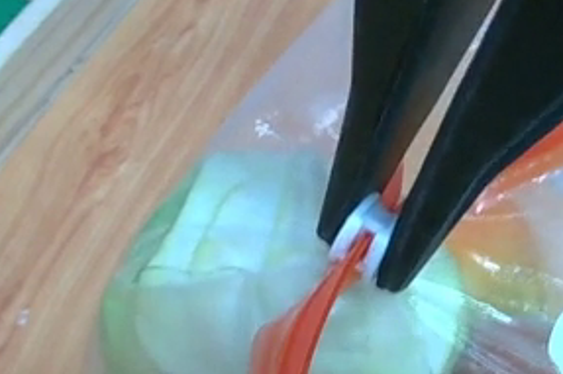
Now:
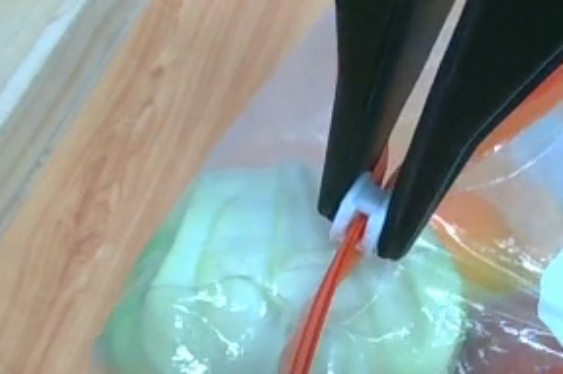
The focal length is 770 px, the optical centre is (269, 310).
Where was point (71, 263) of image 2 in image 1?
[92, 175]
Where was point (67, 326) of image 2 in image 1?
[80, 236]
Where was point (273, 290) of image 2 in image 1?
moved
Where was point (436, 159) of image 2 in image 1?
moved
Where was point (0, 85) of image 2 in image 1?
out of view
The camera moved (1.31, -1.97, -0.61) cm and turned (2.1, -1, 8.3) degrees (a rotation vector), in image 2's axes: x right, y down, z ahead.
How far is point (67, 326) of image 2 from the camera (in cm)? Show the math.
Match in image 1: (80, 236)
Lens distortion: small
With the camera's turn undone = (80, 236) rotated by (-2.1, 1, -8.3) degrees = (88, 291)
Parallax in y = 291 - 326 = -35 px
Pixels from centre = 291 - 310 = -19 px
Depth = (focal length * move down - pixels from centre * move ahead) / parallax = (770 * (-1.97) - (-19) * (-0.61)) / (-35) = (-1516.9 - 11.59) / (-35) = -1528.49 / (-35) = 43.7 cm
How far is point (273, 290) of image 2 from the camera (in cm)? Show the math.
Match in image 1: it moved, so can't triangulate
Estimated depth ≈ 16.8 cm
